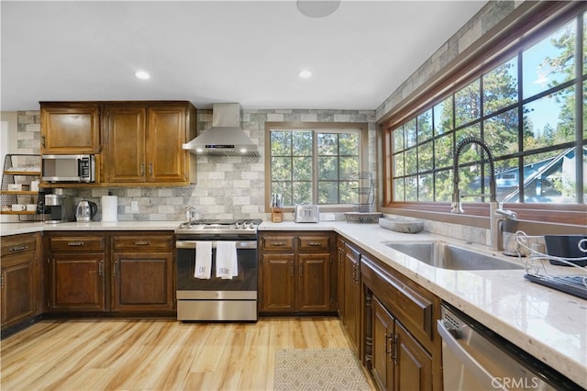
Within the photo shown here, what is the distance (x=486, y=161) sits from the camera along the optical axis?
5.49 feet

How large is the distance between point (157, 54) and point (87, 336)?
2483 mm

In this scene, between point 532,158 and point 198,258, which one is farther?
point 198,258

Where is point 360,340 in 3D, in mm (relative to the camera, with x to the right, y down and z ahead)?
(462, 989, 1809)

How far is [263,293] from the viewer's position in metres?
2.64

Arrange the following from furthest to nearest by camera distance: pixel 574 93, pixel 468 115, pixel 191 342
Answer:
pixel 191 342 → pixel 468 115 → pixel 574 93

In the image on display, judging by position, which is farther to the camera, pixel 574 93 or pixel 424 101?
pixel 424 101

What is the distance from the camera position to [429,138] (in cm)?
236

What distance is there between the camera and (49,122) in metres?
2.96

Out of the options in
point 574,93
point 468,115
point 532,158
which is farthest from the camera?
point 468,115

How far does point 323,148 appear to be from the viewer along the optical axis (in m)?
3.37

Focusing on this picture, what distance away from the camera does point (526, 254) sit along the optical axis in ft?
4.15

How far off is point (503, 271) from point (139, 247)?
2.89m

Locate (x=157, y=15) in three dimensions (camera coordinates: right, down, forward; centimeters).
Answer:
(-83, -110, 161)

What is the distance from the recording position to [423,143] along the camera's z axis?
96.7 inches

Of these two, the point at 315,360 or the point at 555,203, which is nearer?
the point at 555,203

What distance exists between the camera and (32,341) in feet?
7.36

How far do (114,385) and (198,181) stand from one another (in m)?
2.11

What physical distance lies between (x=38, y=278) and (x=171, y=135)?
191cm

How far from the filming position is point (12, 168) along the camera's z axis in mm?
3184

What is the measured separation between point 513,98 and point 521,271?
39.9 inches

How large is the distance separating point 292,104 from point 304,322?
239 centimetres

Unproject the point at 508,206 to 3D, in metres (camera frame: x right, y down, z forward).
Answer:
(1.20, 0.06, 1.47)
